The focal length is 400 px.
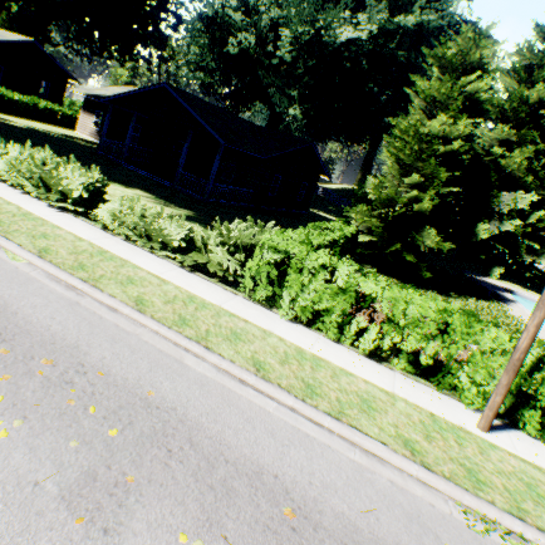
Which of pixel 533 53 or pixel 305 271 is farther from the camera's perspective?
pixel 533 53

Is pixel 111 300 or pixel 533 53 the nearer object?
pixel 111 300

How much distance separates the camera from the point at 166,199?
1976cm

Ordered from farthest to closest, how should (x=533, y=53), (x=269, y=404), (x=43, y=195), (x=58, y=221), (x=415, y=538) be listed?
(x=533, y=53) → (x=43, y=195) → (x=58, y=221) → (x=269, y=404) → (x=415, y=538)

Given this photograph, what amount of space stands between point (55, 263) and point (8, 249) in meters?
1.10

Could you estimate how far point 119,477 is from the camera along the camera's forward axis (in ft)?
14.3

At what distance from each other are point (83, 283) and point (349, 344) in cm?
624

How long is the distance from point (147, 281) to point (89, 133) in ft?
103

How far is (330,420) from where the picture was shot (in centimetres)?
661

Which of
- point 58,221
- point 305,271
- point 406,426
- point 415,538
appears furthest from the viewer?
point 58,221

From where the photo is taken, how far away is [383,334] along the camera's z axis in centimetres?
1017

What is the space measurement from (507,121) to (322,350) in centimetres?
3611

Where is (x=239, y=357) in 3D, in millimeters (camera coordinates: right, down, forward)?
(-615, 1468, 7367)

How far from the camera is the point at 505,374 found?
25.8 feet

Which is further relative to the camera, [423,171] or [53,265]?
[423,171]

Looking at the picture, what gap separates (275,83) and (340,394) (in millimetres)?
34596

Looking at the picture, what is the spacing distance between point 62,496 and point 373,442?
434cm

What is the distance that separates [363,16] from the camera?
100 feet

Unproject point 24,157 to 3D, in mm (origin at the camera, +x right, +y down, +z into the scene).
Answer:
(-8164, -3798, 12413)

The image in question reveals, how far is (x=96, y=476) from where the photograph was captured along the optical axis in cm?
425

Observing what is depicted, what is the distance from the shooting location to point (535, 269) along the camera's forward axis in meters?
37.0

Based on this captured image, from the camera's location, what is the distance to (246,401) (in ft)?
21.1

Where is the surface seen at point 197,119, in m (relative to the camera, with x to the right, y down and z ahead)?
(-4.42, -9.04, 22.57)
